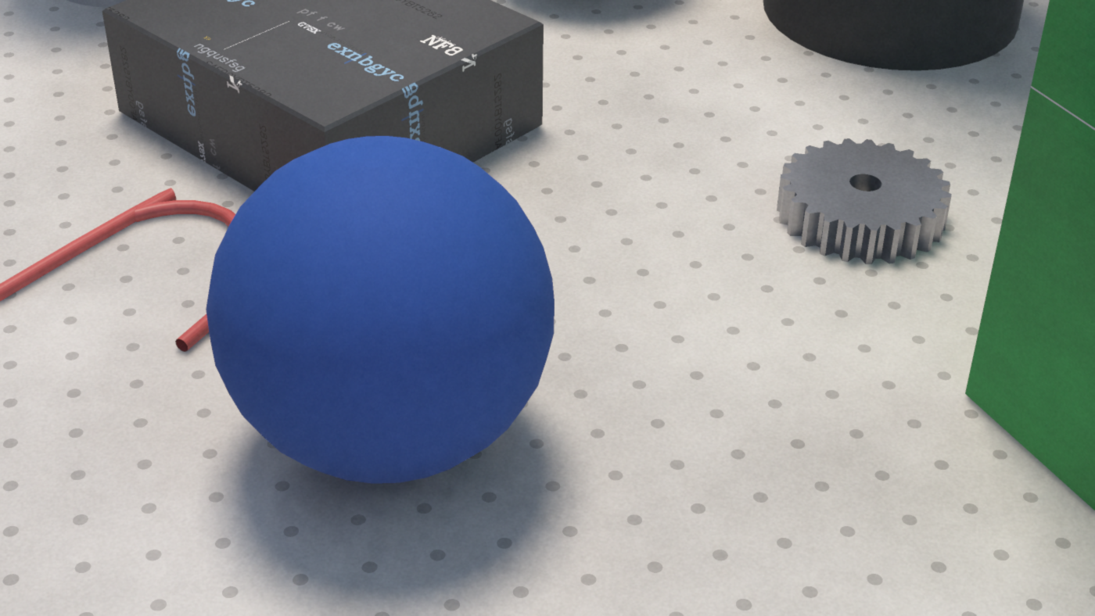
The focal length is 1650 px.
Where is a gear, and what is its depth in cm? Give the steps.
Location: (863, 201)
Edge pixels: (779, 186), (946, 216)
Size in pixels = √((946 - 779)² + (216 - 186)²) = 170 px
Real size ≈ 4.0 cm
Distance = focal length × real size / size in pixels = 1650 × 4.0 / 170 = 38.8 cm
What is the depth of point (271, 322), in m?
0.291
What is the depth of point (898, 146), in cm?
43.3
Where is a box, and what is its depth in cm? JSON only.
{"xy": [324, 75], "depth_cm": 39.7}
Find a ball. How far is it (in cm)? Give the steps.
Location: (380, 309)
Edge pixels: (259, 432), (504, 187)
Size in pixels = √((504 - 259)² + (432 - 187)²) = 346 px
Real size ≈ 6.4 cm
Distance = focal length × real size / size in pixels = 1650 × 6.4 / 346 = 30.5 cm
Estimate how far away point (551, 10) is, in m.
0.493
